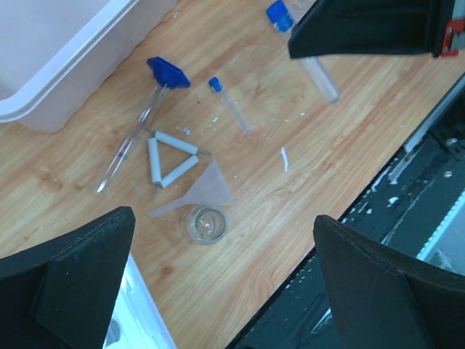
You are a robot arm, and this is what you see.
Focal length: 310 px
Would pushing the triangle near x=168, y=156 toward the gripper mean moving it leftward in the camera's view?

no

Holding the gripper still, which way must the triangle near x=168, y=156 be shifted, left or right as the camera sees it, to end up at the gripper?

right

